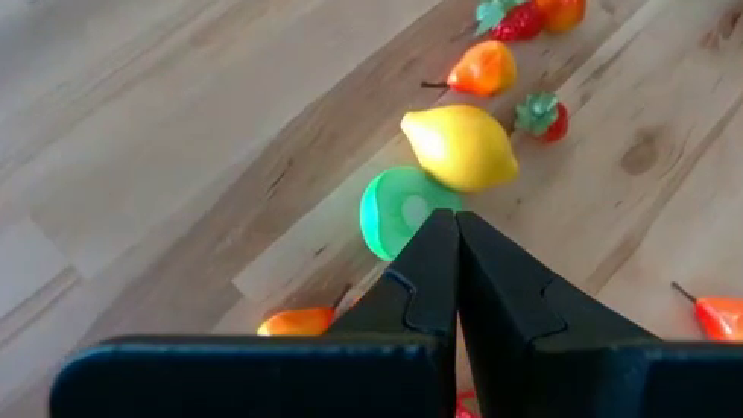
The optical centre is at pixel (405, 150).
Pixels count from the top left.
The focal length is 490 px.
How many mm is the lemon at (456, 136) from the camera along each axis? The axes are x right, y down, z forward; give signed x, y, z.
[26, -7, 241]
